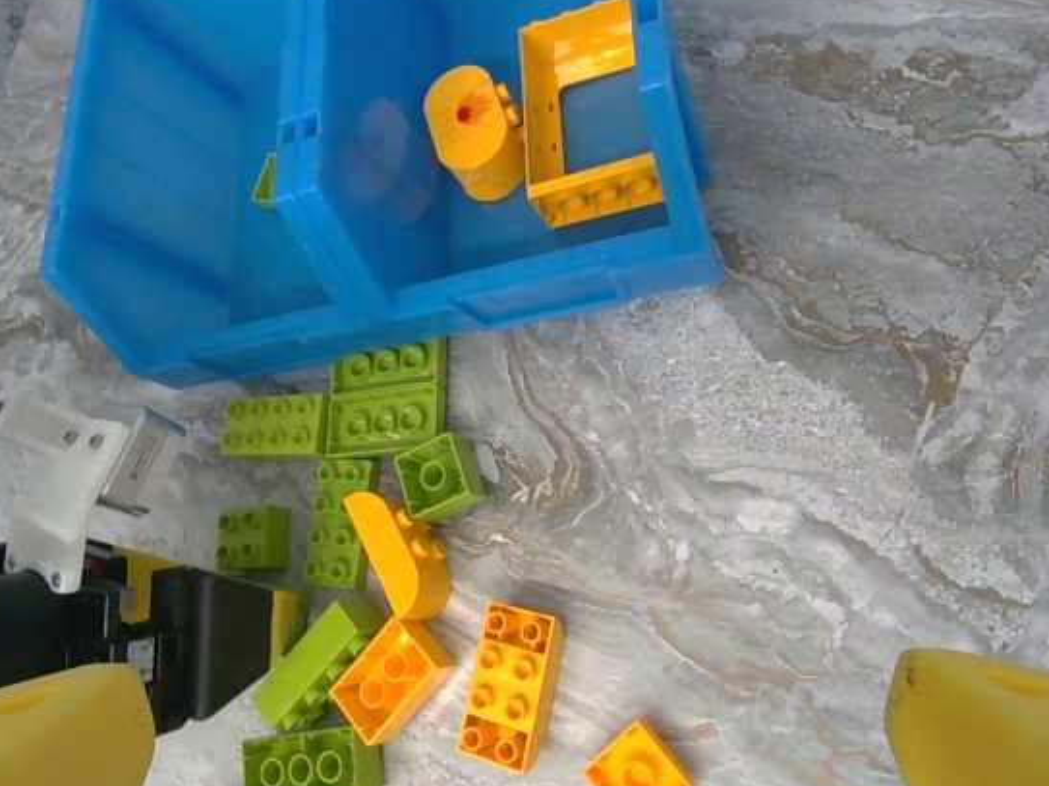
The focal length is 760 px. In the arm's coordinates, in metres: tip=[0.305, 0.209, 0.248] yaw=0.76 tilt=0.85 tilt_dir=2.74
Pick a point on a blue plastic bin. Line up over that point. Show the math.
Blue plastic bin: at (472, 298)
Spot straight below the gripper: (763, 664)
Gap right in the image: about -0.097 m
Gap up in the image: about 0.152 m
Image right, in the arm's axes = (cos(yaw), sin(yaw)) = (cos(0.76), sin(0.76)) = (0.725, 0.689)
Image up, in the arm's axes = (-sin(yaw), cos(yaw)) = (-0.689, 0.725)
Move = gap right * image right + gap up * image up = -0.097 * (0.725, 0.689) + 0.152 * (-0.689, 0.725) = (-0.175, 0.043) m
New position = tip + move = (0.305, 0.209) + (-0.175, 0.043) = (0.130, 0.252) m
Length of the move = sqrt((-0.175)^2 + 0.043^2) = 0.180 m
Lined up already (within 0.02 m)? 0.180 >= 0.02, so no
